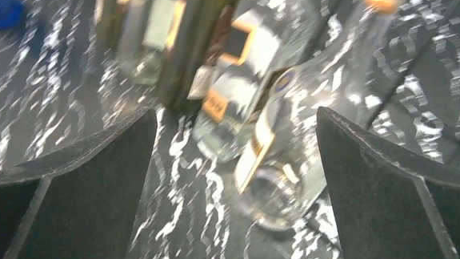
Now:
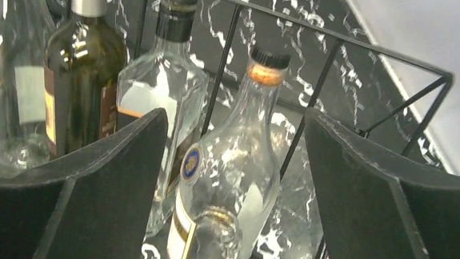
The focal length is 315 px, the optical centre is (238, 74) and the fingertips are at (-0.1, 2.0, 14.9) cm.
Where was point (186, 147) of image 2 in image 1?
[283, 71]
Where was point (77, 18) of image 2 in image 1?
out of view
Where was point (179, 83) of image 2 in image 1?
[291, 14]
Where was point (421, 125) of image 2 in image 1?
out of view
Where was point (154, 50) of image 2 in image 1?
out of view
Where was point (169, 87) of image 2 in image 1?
[282, 13]
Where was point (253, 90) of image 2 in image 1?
[365, 16]
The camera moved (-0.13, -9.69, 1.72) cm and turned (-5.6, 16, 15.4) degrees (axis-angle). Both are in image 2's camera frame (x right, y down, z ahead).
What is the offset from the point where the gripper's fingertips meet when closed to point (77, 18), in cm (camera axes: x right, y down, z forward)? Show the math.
In image 1: out of view, so can't triangulate
Depth by eye: about 27.5 cm
Right of the camera: about -14.2 cm
Down from the camera: about -5.0 cm
From the fingertips = (right, down, depth) - fingertips = (-14.2, -5.0, 27.5) - (-0.1, 2.0, 14.9) = (-14.1, -7.0, 12.6) cm
Between the fingers? no
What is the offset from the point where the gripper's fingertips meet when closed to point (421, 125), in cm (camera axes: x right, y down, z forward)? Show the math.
In image 1: out of view, so can't triangulate
Depth by eye: about 24.2 cm
Right of the camera: about 14.3 cm
Down from the camera: about 3.9 cm
From the fingertips = (right, down, depth) - fingertips = (14.3, 3.9, 24.2) - (-0.1, 2.0, 14.9) = (14.4, 1.9, 9.3) cm
Between the fingers? no
